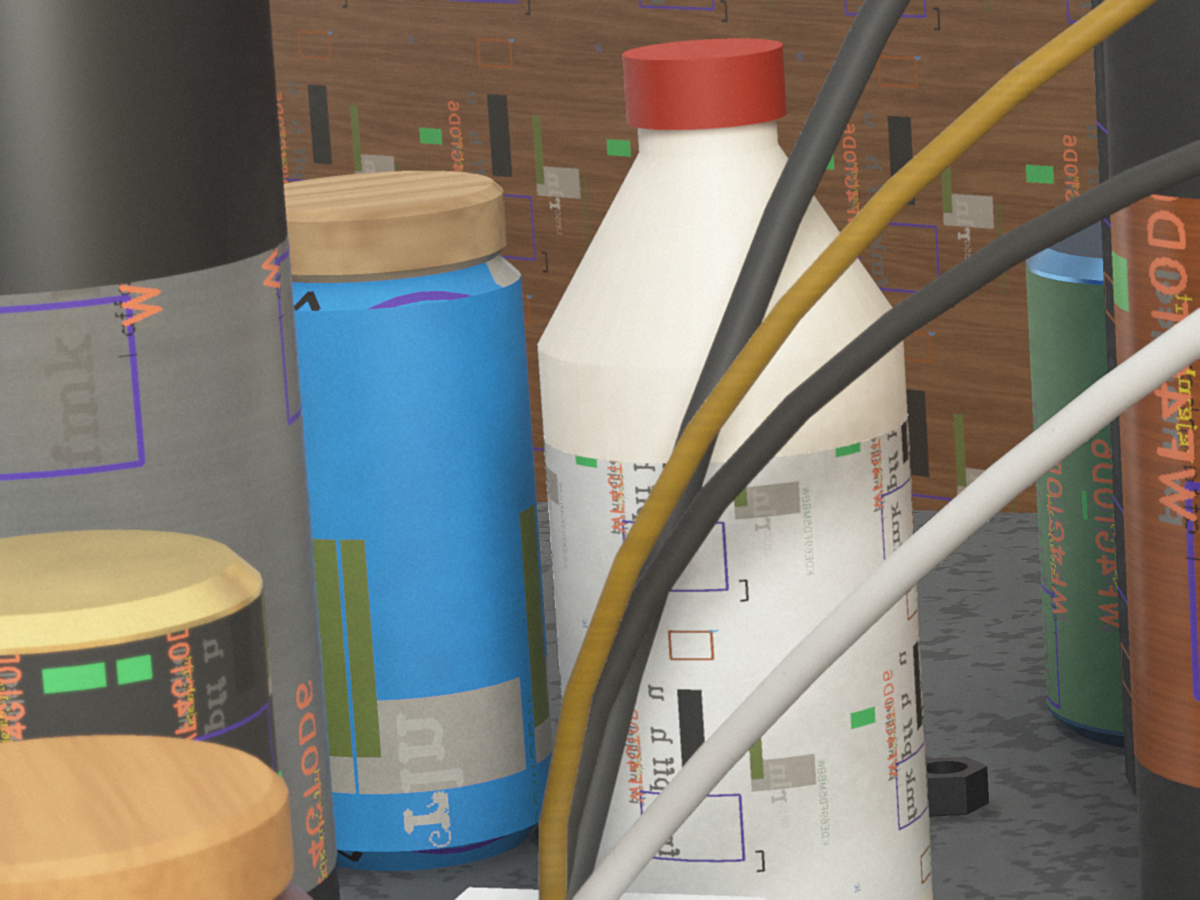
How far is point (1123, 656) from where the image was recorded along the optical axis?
1.027 m

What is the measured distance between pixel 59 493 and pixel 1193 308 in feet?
0.679

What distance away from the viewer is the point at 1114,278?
0.889 m

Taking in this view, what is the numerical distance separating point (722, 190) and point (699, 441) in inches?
4.75

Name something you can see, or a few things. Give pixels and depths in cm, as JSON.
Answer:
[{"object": "jar", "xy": [421, 515], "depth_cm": 98.5}]

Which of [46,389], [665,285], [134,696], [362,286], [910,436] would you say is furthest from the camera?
[910,436]

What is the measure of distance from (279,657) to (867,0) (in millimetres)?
155

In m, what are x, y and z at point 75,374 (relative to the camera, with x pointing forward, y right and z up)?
(0.812, -0.089, 0.013)

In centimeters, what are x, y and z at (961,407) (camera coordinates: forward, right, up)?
(493.3, 37.2, 4.4)

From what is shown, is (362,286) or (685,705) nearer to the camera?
(685,705)

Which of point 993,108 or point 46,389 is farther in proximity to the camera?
point 46,389

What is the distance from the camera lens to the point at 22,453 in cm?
81.4

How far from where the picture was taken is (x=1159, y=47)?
2.816ft

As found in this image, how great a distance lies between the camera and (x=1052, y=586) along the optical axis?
1.070 metres

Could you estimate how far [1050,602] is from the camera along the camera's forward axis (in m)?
1.072

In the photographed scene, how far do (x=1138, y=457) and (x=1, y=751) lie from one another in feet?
0.900

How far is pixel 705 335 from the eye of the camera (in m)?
0.875

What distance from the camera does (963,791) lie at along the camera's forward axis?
3.340ft
